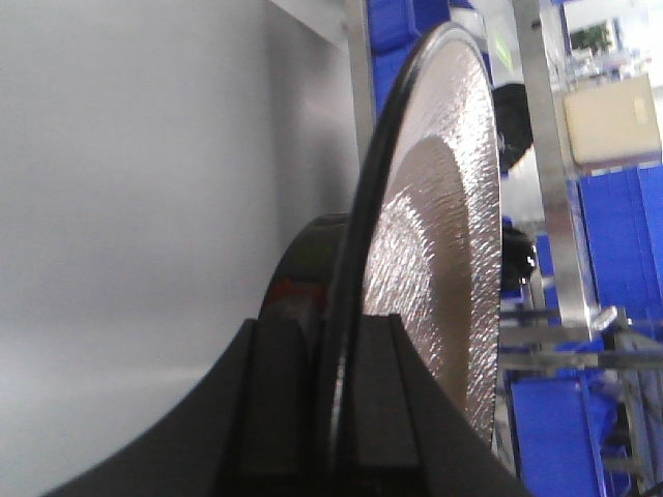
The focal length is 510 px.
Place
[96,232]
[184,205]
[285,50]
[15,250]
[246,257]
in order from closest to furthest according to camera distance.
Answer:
[15,250] → [96,232] → [184,205] → [246,257] → [285,50]

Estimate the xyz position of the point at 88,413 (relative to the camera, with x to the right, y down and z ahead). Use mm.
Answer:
(-480, 380, 1061)

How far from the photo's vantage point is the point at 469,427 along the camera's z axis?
74mm

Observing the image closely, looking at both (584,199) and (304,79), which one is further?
(304,79)

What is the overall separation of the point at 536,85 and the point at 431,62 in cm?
138.5

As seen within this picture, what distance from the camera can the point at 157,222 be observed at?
4.350 ft

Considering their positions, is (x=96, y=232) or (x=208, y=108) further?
(x=208, y=108)

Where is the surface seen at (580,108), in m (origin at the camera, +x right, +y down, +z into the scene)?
(0.854, -0.400, 1.700)

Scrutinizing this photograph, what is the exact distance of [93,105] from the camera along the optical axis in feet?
3.188

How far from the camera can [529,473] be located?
1.301 m

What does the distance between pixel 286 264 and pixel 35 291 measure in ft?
3.227

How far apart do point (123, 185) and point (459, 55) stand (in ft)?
3.760

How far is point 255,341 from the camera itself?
0.098 meters

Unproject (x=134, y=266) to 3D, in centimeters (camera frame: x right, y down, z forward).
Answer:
(-45.3, 9.1, 124.0)

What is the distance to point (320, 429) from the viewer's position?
3.02 inches

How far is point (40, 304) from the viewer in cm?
94.8

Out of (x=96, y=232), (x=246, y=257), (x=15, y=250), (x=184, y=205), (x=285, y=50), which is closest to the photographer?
(x=15, y=250)

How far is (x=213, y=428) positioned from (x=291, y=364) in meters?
0.022

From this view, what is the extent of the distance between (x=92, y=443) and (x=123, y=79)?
0.754m

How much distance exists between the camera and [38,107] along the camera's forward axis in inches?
39.83

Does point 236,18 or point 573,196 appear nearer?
point 573,196

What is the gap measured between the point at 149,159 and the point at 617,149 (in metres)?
1.416

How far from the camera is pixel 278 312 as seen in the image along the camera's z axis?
0.356 ft
